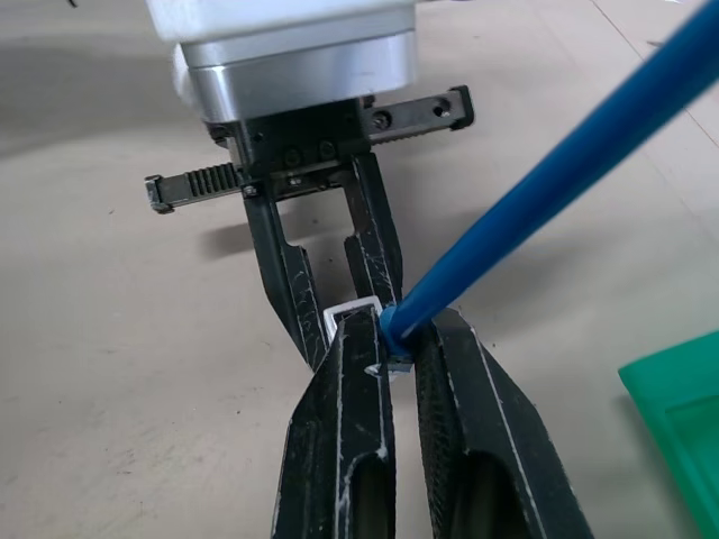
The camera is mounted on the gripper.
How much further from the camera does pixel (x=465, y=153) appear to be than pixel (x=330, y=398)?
0.140m
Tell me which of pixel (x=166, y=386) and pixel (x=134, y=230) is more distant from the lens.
Pixel (x=134, y=230)
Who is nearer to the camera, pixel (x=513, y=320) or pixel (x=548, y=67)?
Pixel (x=513, y=320)
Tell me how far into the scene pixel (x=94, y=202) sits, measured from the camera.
0.187m
